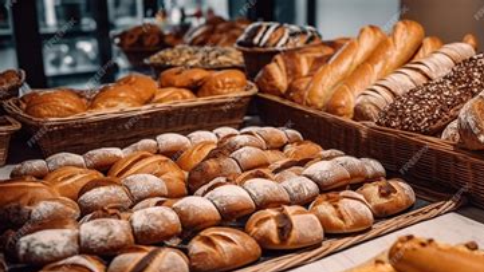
### What's the z-distance of the powdered sugar bun at (105, 236) from the camera? I need it in feet. A rough figure will do.
4

